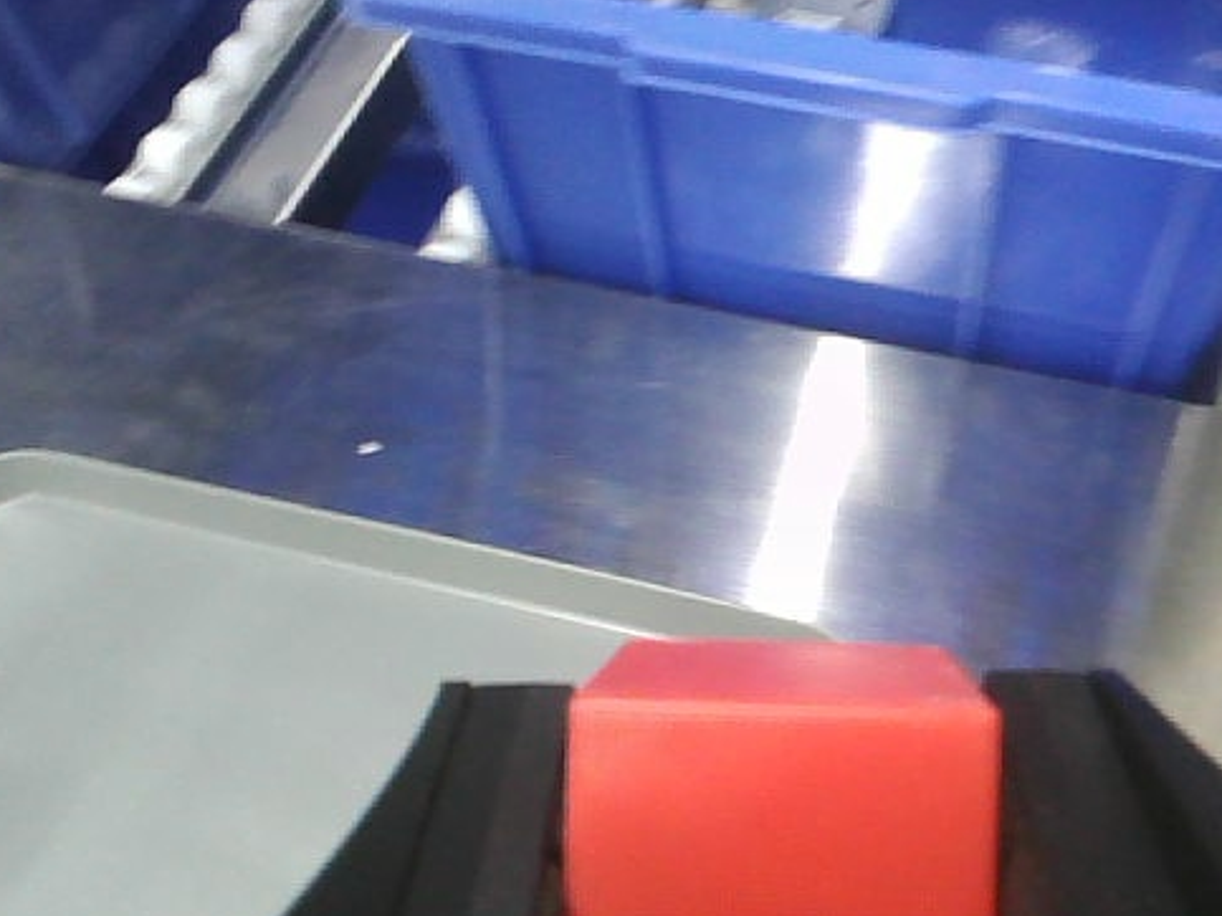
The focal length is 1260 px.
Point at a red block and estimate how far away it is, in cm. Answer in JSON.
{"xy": [780, 843], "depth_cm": 9.4}
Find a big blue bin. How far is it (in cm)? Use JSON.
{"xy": [1043, 175], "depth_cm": 43.4}
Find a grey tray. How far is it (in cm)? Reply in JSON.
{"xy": [206, 666], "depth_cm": 41.0}
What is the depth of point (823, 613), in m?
0.431
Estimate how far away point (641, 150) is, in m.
0.477
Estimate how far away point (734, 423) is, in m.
0.485
